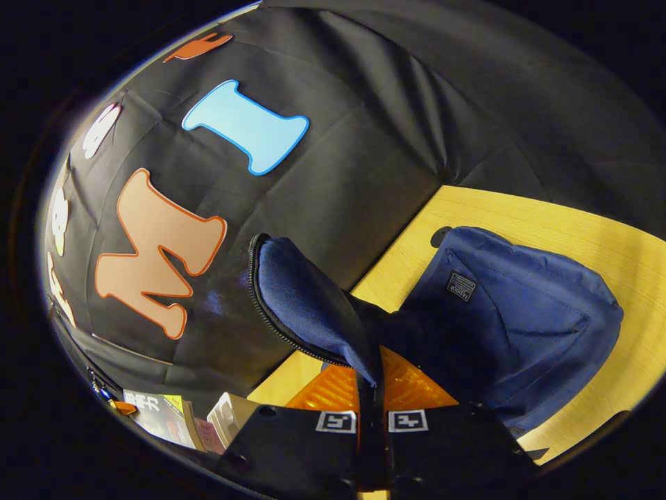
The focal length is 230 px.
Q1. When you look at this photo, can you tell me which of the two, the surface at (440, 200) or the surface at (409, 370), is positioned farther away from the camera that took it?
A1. The farther one is the surface at (440, 200).

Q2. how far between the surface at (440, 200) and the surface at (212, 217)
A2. Estimated: 20.6 inches.

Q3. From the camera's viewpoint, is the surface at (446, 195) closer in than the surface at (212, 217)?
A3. No

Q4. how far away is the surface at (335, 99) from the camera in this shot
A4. 14.5 inches from the camera.

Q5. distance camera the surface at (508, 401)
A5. Roughly 4.3 inches.

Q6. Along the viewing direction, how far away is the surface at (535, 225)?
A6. I'd say 9.5 inches.

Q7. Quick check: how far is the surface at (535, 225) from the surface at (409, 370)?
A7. Straight line: 13.4 inches.

